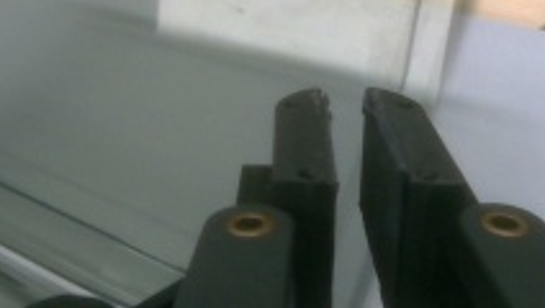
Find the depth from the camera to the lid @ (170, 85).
That's 9.1 in.

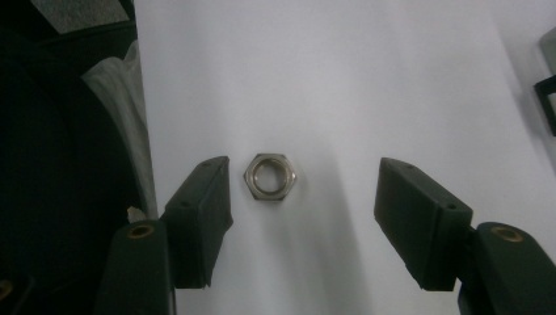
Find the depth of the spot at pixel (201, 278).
That's 2.7 in.

